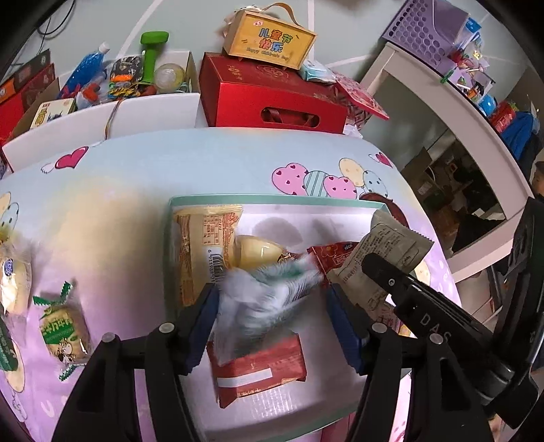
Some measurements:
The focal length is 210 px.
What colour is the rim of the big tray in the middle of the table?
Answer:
Green
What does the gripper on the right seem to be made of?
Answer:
Black plastic or metal
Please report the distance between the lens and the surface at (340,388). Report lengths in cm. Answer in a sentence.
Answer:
Its depth is about 16.4 cm.
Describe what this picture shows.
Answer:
A black gripper holds a crinkly packet over a tray of snack packets on a table with a patterned cover, with boxes and other clutter behind it.
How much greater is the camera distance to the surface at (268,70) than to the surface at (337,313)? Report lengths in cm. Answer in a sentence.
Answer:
Depth difference is 30.2 cm.
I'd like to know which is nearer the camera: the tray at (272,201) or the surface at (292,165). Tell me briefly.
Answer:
Closer: the tray at (272,201)
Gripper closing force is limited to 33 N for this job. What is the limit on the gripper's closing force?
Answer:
33 N
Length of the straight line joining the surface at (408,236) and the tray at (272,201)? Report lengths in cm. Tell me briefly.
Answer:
Best guess: 14.2 cm.
